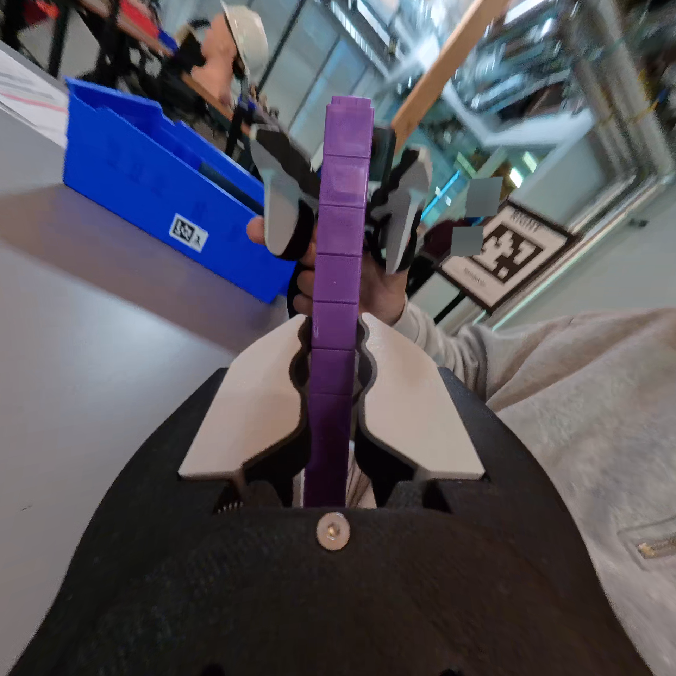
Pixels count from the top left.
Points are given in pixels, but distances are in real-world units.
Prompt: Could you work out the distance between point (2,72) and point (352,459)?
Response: The actual distance between point (2,72) and point (352,459) is close to 73.7 cm.

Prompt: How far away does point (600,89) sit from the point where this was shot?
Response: The estimated depth of point (600,89) from the camera is 202.4 cm.

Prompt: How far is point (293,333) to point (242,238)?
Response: The distance of point (293,333) from point (242,238) is about 30.1 cm.

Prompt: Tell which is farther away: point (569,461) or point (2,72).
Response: Of the pair point (569,461) and point (2,72), the one farther out is point (2,72).

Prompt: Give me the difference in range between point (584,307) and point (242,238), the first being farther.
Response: The extra depth of point (584,307) over point (242,238) is 201.1 cm.

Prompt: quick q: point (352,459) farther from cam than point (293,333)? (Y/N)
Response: Y.

